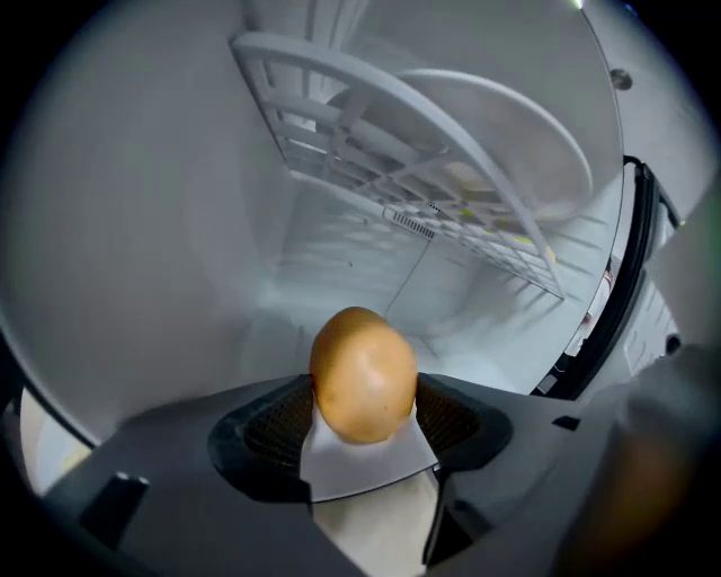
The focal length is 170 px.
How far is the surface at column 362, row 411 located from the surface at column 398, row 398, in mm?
20 millimeters
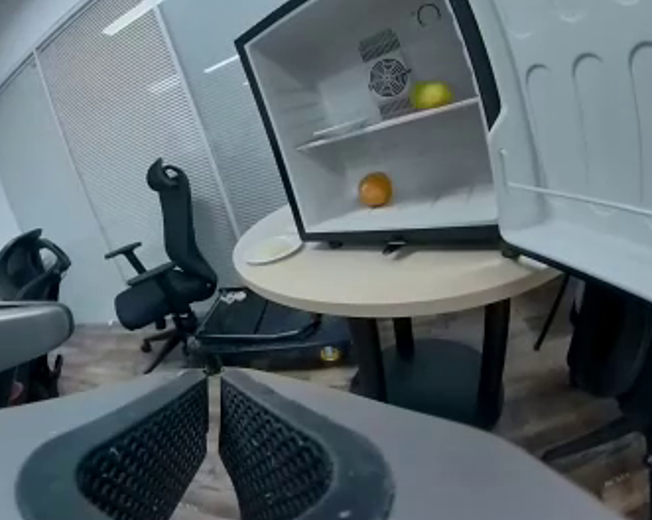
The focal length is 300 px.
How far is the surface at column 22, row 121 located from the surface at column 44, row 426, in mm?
2849 millimeters
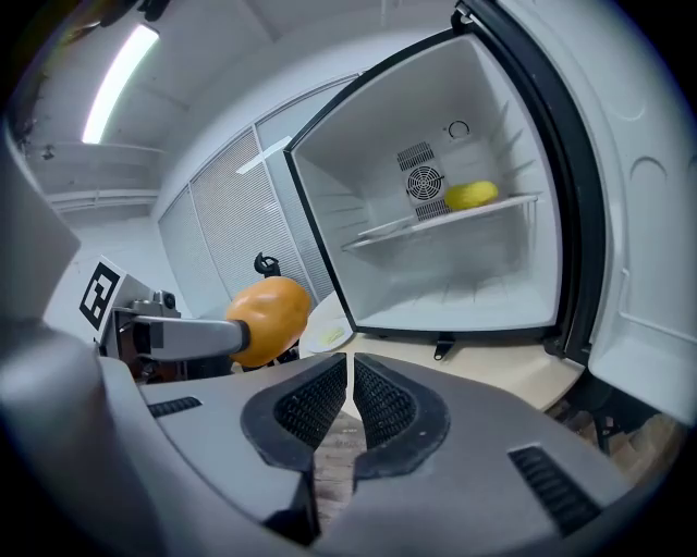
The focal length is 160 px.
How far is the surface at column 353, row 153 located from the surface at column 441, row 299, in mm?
396 millimeters
